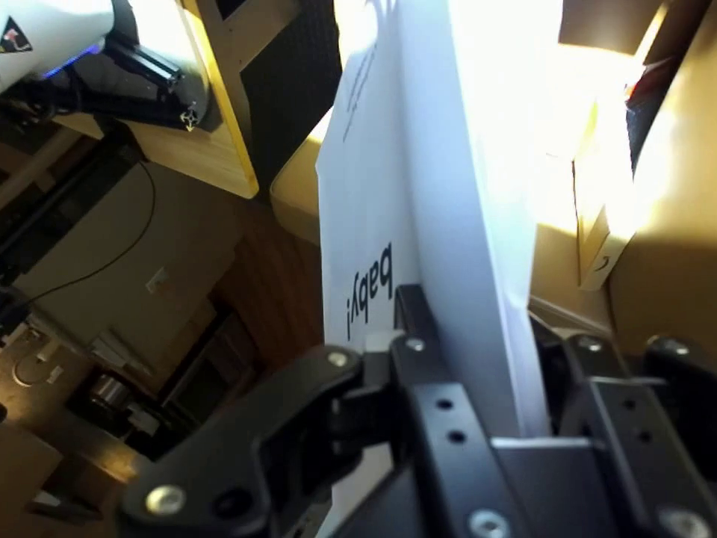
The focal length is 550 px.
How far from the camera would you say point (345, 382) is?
11.3 cm

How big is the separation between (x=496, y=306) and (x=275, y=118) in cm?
89.1

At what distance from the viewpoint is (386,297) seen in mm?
183

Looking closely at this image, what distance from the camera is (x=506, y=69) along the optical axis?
141 millimetres

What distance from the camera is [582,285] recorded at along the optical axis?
75.2cm

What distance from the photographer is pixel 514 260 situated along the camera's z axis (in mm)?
133

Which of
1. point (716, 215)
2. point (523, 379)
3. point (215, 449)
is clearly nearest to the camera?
point (215, 449)

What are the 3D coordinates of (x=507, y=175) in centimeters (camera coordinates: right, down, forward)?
(3.7, -2.3, 13.7)

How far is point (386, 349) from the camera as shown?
136 mm

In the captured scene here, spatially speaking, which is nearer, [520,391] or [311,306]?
[520,391]

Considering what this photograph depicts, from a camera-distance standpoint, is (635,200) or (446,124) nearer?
(446,124)

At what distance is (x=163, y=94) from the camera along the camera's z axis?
71.4cm

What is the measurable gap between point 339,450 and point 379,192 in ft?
0.313

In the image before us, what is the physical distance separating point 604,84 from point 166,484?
0.792 m

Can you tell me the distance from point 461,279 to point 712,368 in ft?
0.186

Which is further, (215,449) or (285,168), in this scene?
(285,168)

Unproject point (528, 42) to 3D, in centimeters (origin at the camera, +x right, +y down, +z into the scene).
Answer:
(4.4, -5.9, 14.2)

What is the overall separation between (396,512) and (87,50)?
0.711 m

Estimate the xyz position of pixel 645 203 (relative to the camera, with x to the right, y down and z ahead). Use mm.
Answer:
(325, -74, 622)

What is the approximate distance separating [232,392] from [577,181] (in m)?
4.437

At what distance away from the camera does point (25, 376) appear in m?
3.297

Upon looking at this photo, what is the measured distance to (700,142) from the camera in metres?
0.507

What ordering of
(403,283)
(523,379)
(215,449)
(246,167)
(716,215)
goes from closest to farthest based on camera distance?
(215,449)
(523,379)
(403,283)
(716,215)
(246,167)
